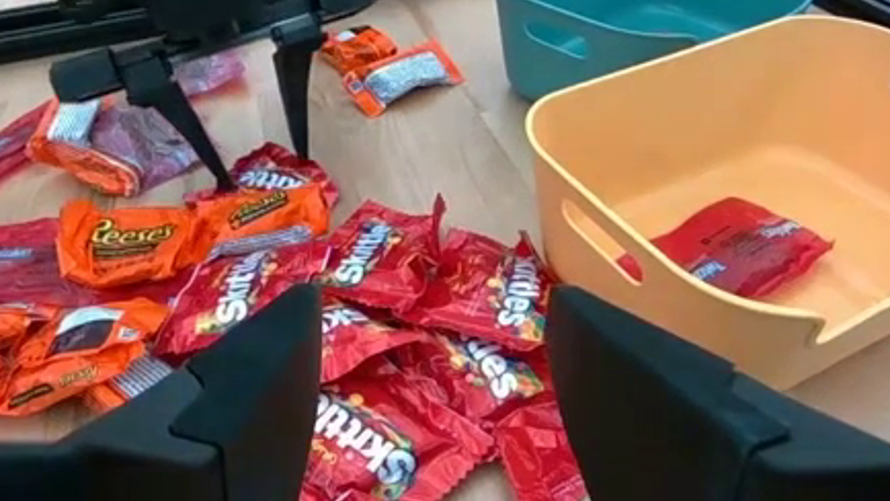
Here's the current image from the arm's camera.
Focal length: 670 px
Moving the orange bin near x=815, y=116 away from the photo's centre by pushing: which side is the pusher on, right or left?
left
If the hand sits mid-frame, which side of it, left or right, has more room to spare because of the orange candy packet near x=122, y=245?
right
